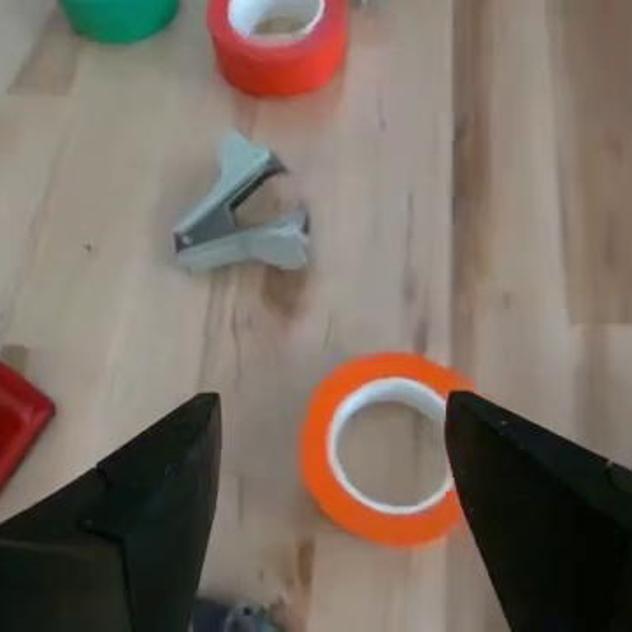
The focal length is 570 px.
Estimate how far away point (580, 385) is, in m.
0.21
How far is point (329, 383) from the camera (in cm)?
18.9
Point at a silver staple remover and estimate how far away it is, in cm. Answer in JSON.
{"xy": [216, 243], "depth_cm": 22.2}
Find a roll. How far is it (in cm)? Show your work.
Position in the image: (280, 37)
Edge pixels: (215, 49), (344, 49)
Apparent span = 344 − 215 = 129 px
Actual span ≈ 5.9 cm
Distance = focal length × actual span ÷ apparent span = 570 × 5.9 ÷ 129 = 26.1 cm
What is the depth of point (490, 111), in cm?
25.6
